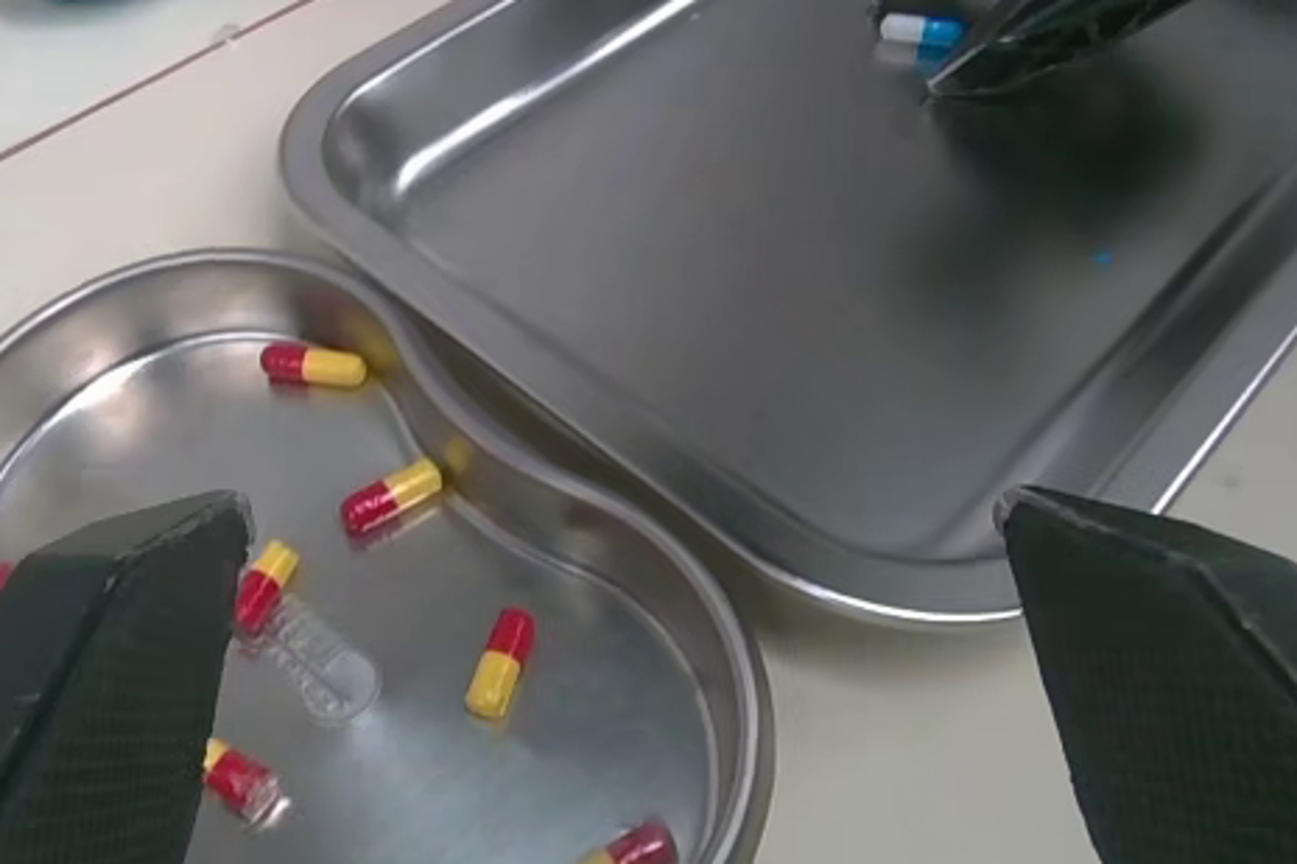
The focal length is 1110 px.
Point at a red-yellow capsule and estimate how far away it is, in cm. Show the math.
Pixel: (512, 636)
Edges: (481, 717), (522, 613)
Size in the image = √((522 − 481)² + (717 − 613)²) = 112 px
Physical size ≈ 2.0 cm
Distance = focal length × physical size / size in the image = 1110 × 2.0 / 112 = 19.8 cm
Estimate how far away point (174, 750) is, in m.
0.083
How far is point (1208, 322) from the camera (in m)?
0.233
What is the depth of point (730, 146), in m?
0.286
